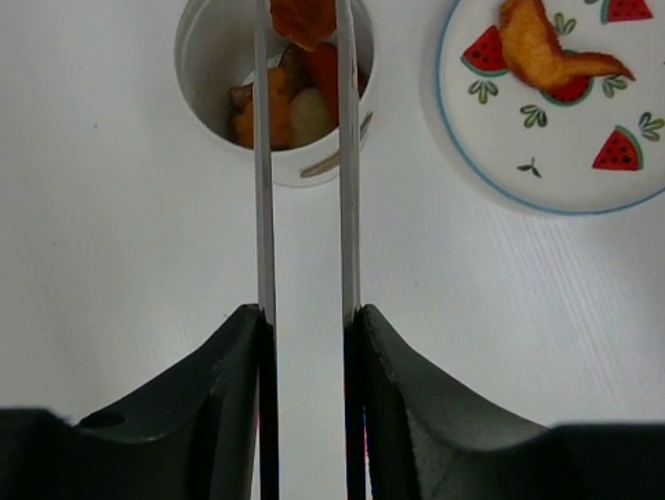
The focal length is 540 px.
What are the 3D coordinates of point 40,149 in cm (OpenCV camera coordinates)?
(-23.7, -8.1, 42.3)

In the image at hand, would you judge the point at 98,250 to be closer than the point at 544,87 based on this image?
No

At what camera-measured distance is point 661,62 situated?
1.309 ft

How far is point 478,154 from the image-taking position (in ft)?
1.32

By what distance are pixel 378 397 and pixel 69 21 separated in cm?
45.1

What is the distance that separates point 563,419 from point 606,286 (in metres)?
0.10

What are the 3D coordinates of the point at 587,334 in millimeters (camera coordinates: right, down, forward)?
(191, 64, 412)

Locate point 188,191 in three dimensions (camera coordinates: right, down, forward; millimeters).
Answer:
(-114, -46, 420)

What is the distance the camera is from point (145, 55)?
419 mm

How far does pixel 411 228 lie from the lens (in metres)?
0.41

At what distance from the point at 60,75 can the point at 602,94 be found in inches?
16.49

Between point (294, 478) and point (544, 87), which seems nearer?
point (544, 87)

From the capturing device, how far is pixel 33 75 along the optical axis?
42.2 centimetres

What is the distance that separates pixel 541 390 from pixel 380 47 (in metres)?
0.29

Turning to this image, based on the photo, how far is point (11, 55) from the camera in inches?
16.63

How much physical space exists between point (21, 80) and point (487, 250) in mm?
395

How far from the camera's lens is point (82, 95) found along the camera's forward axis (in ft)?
1.38

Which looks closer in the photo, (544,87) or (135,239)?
(544,87)

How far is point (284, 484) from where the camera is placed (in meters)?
0.42

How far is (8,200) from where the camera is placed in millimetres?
425

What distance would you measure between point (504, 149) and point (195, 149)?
23.5 centimetres
